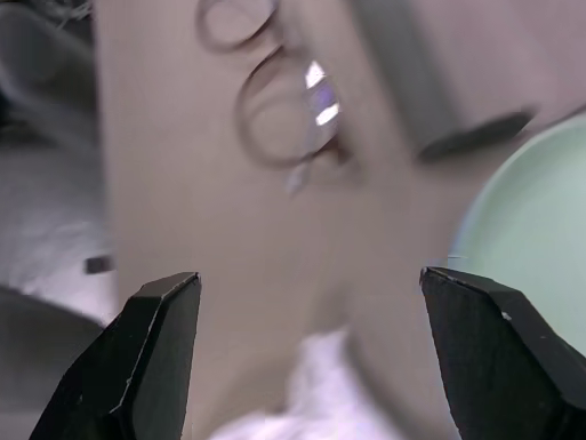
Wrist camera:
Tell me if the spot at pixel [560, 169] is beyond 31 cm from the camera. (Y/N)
N
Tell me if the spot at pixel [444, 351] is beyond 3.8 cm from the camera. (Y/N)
Y
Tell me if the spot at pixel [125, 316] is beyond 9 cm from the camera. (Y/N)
N
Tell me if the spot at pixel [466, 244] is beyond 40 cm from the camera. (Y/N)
N
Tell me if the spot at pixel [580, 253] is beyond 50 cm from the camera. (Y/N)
N
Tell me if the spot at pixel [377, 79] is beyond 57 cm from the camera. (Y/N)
N
